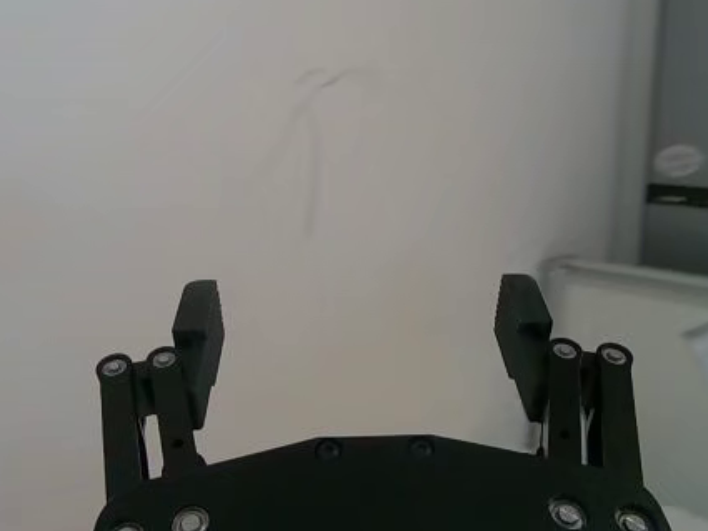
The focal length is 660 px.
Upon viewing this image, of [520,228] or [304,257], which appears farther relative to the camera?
[520,228]

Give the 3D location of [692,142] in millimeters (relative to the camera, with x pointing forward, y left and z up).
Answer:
(1108, -575, 210)

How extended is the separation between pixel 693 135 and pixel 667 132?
0.04 m

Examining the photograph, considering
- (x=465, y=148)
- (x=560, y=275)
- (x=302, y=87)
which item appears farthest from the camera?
(x=560, y=275)

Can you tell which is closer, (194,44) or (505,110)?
(194,44)

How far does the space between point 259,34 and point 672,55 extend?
2.933 ft

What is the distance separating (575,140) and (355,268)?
48.3cm

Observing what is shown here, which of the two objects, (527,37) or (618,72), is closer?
(527,37)

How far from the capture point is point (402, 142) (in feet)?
1.99

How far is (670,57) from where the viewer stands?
1082 mm

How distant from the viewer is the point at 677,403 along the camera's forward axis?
3.079 ft

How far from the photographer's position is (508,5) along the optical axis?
0.70 meters

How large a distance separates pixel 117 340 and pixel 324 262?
0.19 m

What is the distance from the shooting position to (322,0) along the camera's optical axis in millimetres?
483

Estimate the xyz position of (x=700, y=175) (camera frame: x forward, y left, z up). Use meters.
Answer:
(1.118, -0.592, 0.154)

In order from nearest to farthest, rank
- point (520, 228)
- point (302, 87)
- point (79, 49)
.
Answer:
point (79, 49) < point (302, 87) < point (520, 228)

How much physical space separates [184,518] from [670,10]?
1.19 metres

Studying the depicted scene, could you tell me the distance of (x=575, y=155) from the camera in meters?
0.93

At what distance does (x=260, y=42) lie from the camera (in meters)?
0.45

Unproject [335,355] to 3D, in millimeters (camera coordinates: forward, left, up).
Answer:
(601, 17, -80)

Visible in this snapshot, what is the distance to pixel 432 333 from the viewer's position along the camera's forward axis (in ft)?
2.35

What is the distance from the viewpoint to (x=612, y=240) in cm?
110.5

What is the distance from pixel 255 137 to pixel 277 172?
0.04 m
